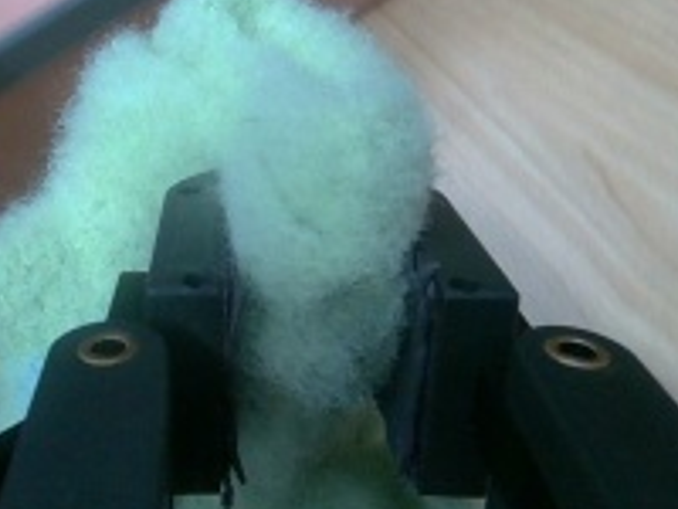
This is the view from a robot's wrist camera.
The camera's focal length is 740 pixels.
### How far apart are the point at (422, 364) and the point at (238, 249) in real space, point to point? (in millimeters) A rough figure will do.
23

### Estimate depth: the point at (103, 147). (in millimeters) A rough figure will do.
87

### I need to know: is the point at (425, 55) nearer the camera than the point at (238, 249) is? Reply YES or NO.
NO.

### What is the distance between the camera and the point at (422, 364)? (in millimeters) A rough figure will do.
82

